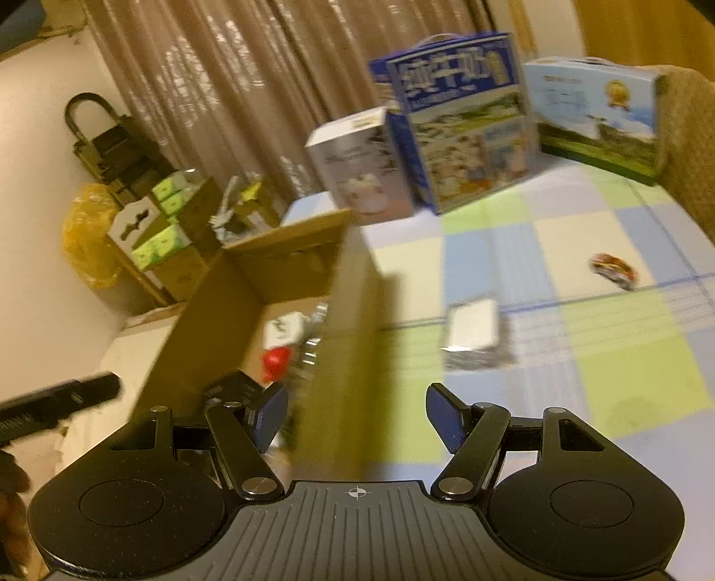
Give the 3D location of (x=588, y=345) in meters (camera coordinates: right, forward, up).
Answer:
(0.246, 0.294, -0.039)

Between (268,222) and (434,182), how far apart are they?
80.9 cm

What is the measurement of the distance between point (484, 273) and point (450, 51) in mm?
335

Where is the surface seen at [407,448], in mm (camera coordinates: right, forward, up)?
(49, 301, -134)

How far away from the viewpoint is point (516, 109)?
43.9cm

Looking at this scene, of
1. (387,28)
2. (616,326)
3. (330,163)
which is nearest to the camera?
(616,326)

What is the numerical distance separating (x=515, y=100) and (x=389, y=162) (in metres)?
0.25

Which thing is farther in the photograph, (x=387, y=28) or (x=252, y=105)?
(x=252, y=105)

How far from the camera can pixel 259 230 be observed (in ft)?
3.87

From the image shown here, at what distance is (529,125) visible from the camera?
0.46 metres

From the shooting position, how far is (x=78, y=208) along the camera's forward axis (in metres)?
1.08

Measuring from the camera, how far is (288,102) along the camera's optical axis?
1375mm

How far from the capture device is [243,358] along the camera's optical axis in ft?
1.56

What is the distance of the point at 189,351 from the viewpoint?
379 millimetres

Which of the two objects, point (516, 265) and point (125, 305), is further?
point (125, 305)

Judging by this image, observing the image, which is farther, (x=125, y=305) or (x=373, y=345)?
(x=125, y=305)

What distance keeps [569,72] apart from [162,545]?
712mm

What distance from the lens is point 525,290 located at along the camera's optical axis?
0.38 metres

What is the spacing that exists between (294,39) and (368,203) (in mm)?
1149

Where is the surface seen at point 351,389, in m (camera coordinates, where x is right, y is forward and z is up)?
(-0.005, 0.299, -0.072)

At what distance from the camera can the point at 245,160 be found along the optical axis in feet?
5.22

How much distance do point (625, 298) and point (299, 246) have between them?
0.43 metres

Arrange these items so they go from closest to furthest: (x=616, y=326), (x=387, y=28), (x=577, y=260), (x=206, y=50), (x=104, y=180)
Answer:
(x=616, y=326) < (x=577, y=260) < (x=387, y=28) < (x=206, y=50) < (x=104, y=180)
